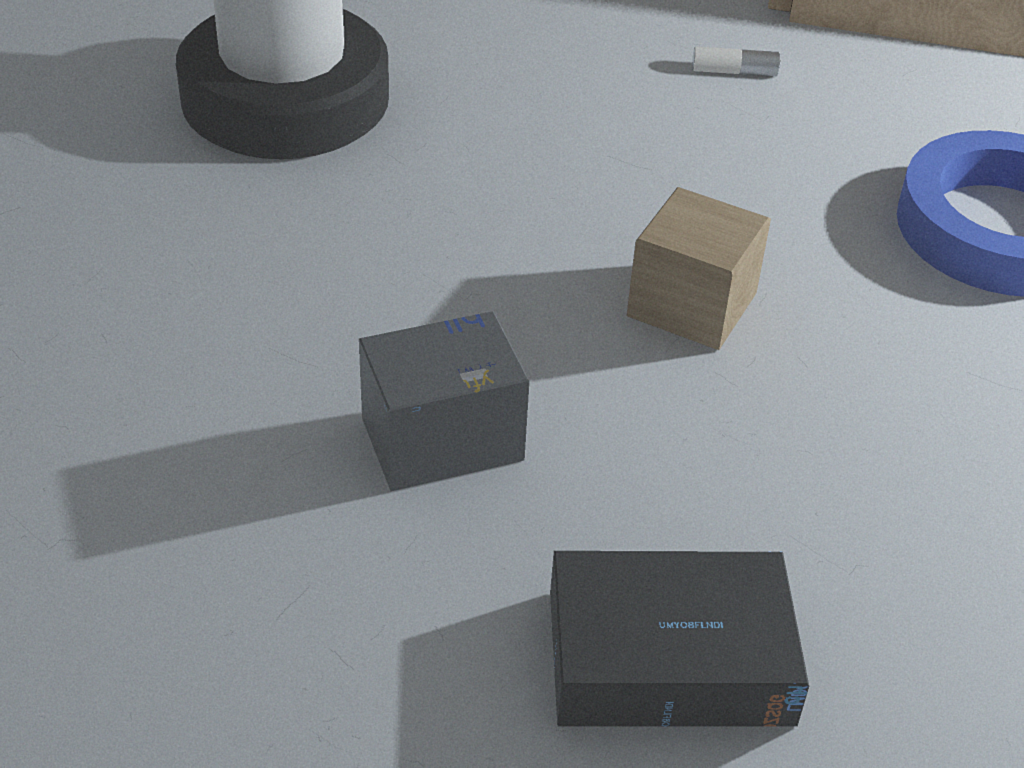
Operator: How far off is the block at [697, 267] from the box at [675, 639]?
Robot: 7.9 inches
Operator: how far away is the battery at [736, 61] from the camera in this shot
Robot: 35.3 inches
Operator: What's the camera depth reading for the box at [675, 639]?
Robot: 22.6 inches
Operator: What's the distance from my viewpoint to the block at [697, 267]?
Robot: 27.7 inches
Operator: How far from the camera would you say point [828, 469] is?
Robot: 26.7 inches
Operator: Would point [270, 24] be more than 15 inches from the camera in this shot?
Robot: Yes
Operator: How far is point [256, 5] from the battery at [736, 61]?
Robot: 11.2 inches
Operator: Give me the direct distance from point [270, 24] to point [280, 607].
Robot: 13.1 inches
